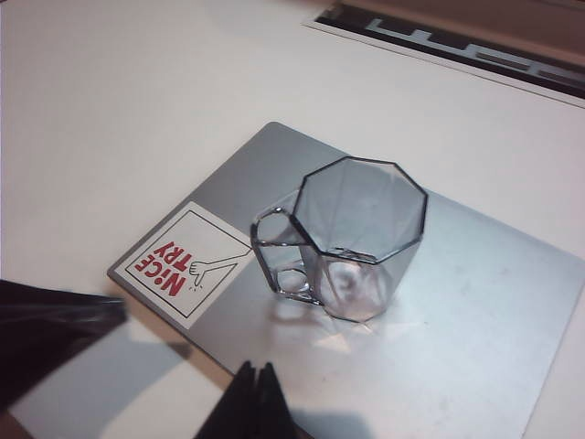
The white sticker at [189, 261] to the cup at [335, 244], how far? Give it in mm. Number only.

125

Let's figure out how wide the white sticker at [189, 261] is. Give it in mm. Number only.

91

